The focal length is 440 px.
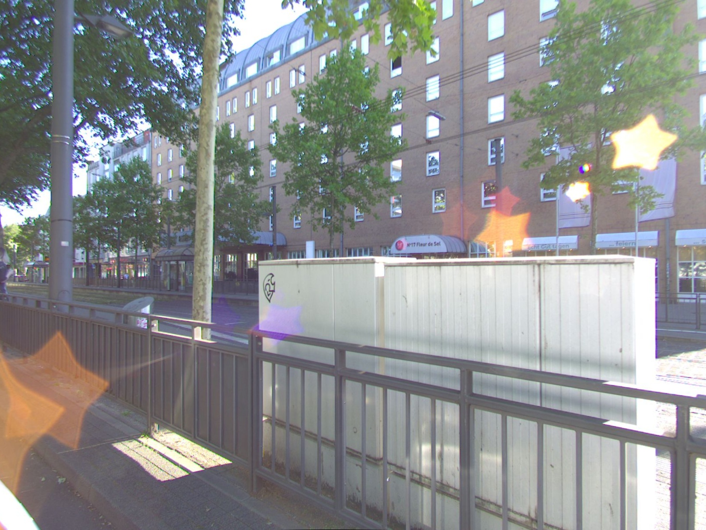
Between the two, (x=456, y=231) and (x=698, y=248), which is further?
(x=456, y=231)

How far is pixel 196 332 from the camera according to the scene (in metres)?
10.3

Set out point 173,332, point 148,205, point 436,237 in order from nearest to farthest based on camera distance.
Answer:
1. point 173,332
2. point 436,237
3. point 148,205

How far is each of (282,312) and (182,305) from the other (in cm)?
786

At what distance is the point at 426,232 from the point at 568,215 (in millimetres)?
11990

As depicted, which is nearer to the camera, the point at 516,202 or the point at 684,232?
the point at 684,232

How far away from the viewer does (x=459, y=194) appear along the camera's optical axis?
3145cm

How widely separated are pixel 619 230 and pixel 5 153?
32.8 metres

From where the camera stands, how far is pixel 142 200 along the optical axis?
37.9 metres

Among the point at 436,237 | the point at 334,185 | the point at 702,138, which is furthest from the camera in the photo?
the point at 436,237

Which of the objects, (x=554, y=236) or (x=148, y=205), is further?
(x=148, y=205)

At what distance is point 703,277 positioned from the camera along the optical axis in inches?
900

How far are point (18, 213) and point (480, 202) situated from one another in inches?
1570

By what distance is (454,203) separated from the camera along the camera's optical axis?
31.7 metres

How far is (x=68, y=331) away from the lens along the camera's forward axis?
4.96m

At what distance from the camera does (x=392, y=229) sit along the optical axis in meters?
35.2

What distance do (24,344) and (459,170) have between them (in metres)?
29.1

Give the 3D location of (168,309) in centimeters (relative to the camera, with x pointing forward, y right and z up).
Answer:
(2066, -881, -205)

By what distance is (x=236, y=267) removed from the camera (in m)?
50.0

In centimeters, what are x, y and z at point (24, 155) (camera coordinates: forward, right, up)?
(1910, -1468, 475)

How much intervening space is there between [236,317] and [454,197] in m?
20.3

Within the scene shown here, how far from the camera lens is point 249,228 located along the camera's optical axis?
3104 cm

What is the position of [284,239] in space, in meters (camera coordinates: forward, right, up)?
(43.94, -6.87, 2.47)
